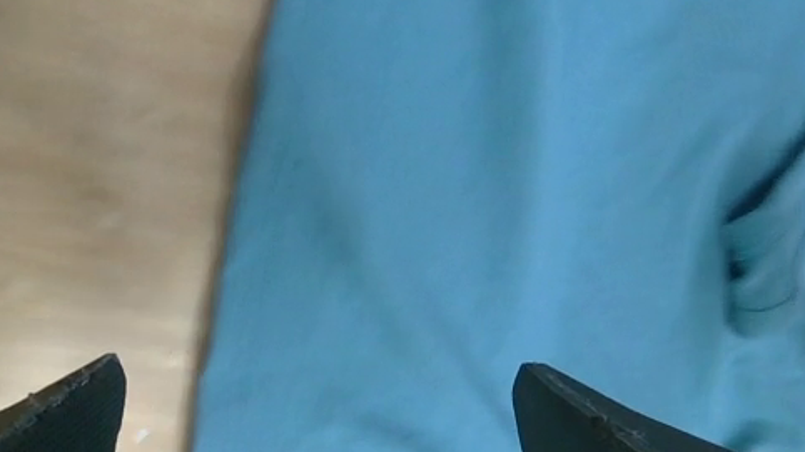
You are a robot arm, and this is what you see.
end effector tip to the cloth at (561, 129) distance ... 16.8cm.
